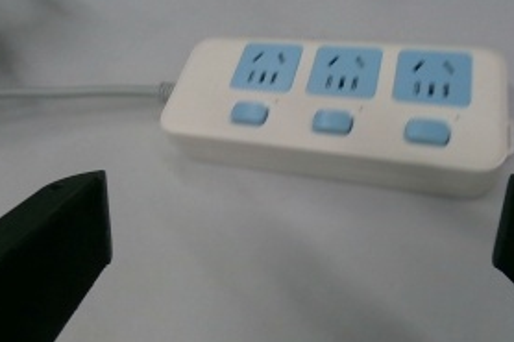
### For someone behind the camera facing the same way, is the power strip on their left-hand side?
no

### Would tapping the power strip from the right move it closer to the middle of the image?
yes

